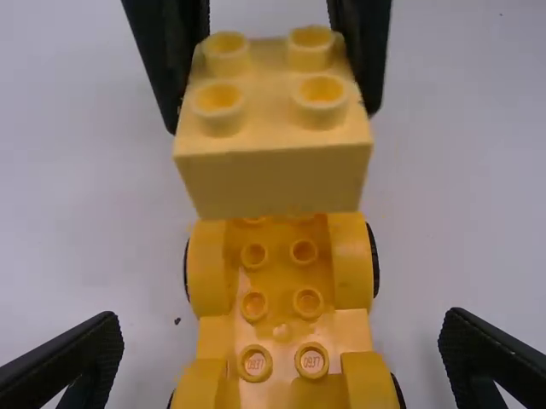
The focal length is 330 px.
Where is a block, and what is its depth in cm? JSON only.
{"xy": [274, 140], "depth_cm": 5.1}
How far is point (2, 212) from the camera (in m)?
0.155
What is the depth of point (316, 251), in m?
0.106
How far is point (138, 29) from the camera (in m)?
0.056
